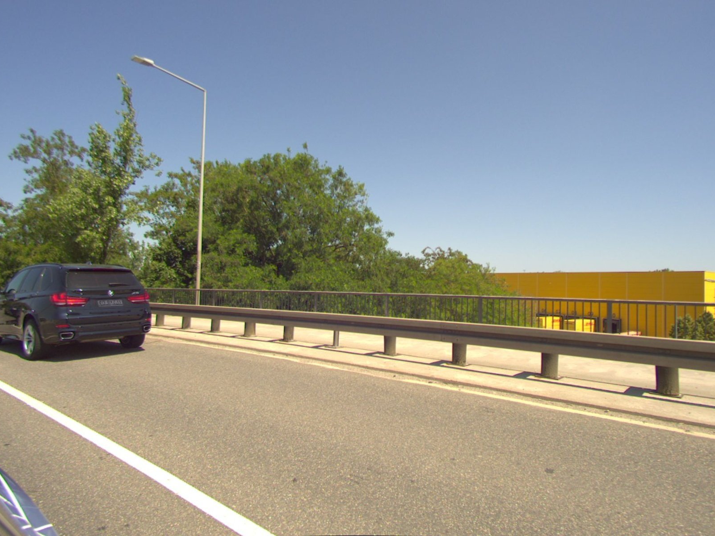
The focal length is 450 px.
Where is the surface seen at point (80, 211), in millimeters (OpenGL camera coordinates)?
(-13033, 2563, -21085)

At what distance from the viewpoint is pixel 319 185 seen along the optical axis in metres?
21.4

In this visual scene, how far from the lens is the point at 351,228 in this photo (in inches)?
941

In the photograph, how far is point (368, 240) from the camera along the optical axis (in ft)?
74.3

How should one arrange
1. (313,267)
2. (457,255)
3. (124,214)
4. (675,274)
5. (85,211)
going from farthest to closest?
(675,274) > (457,255) > (124,214) > (85,211) > (313,267)

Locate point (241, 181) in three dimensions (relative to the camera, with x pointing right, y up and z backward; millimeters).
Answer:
(-5546, 4051, -21415)

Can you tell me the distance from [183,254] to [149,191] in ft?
23.2

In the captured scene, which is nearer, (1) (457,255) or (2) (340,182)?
(2) (340,182)

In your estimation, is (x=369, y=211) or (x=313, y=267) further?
(x=369, y=211)

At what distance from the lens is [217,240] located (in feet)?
63.8

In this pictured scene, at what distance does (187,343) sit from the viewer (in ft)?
33.4

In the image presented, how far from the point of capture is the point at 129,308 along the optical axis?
785cm

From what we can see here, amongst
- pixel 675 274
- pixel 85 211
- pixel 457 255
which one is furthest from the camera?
pixel 675 274

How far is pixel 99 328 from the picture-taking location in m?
7.32

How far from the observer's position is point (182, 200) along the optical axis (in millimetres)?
26691

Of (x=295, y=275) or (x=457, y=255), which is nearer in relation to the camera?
(x=295, y=275)

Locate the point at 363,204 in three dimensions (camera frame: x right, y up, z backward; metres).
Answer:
(0.32, 3.43, -24.66)

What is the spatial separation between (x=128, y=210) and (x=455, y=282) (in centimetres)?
2065

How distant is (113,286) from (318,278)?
1031 cm

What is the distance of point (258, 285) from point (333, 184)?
9.49 metres

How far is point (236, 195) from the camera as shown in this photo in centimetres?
1907

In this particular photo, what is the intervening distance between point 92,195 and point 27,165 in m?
5.29

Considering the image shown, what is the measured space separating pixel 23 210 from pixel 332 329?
80.3 ft
